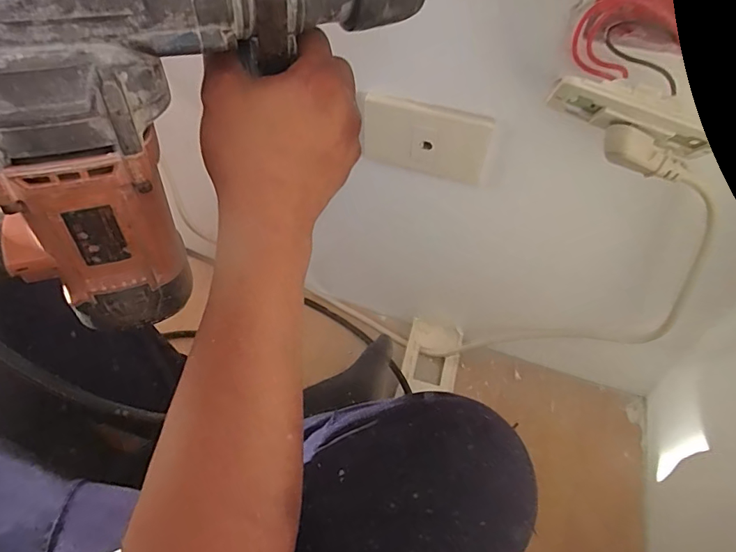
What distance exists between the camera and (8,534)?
32.4cm

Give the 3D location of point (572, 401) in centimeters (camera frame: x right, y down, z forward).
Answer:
(26.4, 16.2, 59.6)

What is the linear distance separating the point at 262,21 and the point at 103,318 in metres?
0.213

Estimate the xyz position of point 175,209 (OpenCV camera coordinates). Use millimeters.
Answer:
(-225, -78, 541)

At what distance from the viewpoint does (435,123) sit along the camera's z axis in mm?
416

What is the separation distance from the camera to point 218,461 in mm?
244

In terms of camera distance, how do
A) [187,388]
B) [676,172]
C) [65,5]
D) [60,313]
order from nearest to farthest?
[65,5] < [187,388] < [676,172] < [60,313]

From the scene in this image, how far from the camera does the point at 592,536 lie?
0.517 metres

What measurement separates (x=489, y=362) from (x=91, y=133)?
550 millimetres

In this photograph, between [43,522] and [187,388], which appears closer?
[187,388]

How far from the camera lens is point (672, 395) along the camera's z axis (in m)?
0.530

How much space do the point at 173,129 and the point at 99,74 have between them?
11.55 inches

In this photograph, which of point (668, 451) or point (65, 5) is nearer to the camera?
point (65, 5)

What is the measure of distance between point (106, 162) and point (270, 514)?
0.205 meters

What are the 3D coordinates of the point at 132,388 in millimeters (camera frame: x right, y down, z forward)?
(-246, 117, 482)

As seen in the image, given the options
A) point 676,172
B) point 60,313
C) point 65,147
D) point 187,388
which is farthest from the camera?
point 60,313

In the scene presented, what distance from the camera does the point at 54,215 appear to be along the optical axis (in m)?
0.255

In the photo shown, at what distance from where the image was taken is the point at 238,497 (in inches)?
9.35

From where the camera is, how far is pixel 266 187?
251 millimetres

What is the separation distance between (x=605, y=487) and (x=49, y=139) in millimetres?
625

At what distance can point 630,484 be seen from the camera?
0.542m

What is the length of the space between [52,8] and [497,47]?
0.310 metres
